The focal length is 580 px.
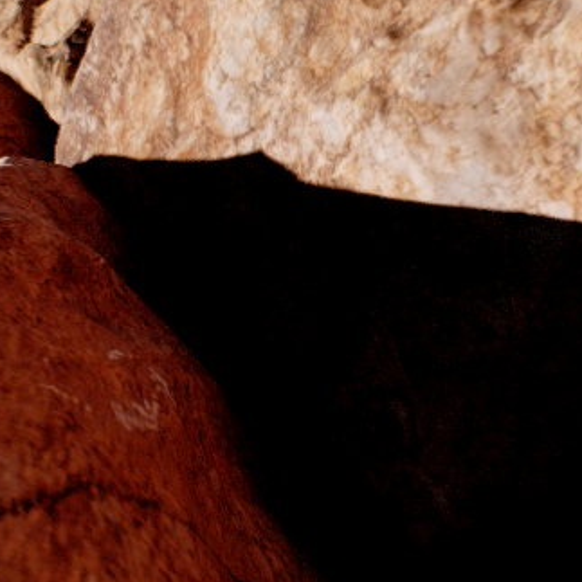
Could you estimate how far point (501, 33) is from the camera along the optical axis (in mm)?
11512

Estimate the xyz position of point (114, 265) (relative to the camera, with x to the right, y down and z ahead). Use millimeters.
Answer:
(-5965, -946, 19066)

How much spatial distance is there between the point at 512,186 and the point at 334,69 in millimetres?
6696

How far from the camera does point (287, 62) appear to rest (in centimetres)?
1660

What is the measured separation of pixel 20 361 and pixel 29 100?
3331 centimetres

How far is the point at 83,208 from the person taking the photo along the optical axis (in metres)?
20.5

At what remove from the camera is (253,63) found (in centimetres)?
1748

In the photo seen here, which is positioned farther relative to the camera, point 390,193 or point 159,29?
point 159,29

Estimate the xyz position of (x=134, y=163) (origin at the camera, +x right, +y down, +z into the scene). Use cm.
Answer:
(-607, -499, 2135)

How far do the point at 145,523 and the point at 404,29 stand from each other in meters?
12.0

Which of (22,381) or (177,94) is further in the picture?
(177,94)

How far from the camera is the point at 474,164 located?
11.5 meters

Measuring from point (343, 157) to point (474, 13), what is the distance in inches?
169

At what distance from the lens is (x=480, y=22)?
1172 centimetres

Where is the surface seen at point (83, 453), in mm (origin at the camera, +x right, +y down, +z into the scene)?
(-2470, 1856, 7012)

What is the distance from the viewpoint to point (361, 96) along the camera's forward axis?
45.6 feet

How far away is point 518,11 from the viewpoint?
37.4 ft

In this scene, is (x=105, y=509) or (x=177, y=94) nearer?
(x=105, y=509)

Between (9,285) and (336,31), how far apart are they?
36.5 feet

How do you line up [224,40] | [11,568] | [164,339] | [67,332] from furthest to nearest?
[224,40]
[164,339]
[67,332]
[11,568]

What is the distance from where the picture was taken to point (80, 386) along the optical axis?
7.95 metres

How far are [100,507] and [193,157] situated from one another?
48.4 ft

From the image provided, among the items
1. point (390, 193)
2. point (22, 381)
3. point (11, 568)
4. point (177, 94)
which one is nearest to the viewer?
point (11, 568)
